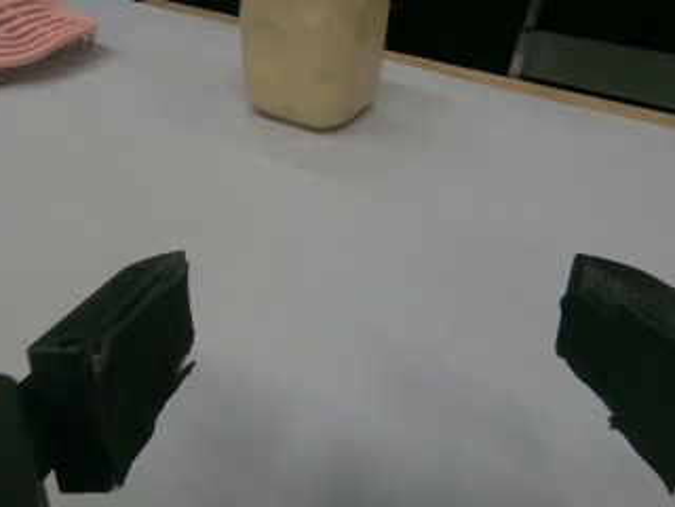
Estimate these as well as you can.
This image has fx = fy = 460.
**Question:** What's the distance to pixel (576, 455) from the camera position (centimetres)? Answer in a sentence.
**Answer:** The z-distance from the camera to pixel (576, 455) is 15.3 cm.

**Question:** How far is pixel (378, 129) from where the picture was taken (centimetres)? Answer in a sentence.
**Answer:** Relative to the camera, pixel (378, 129) sits at a depth of 33.3 cm.

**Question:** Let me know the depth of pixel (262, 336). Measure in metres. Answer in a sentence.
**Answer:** In camera coordinates, pixel (262, 336) has a depth of 0.182 m.

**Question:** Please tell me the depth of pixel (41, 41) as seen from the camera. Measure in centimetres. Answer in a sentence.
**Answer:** The distance from the camera to pixel (41, 41) is 35.0 cm.

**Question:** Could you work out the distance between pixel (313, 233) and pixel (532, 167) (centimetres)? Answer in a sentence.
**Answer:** The vector from pixel (313, 233) to pixel (532, 167) has a length of 16.3 cm.

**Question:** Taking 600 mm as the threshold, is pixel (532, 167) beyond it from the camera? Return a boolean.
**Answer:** false

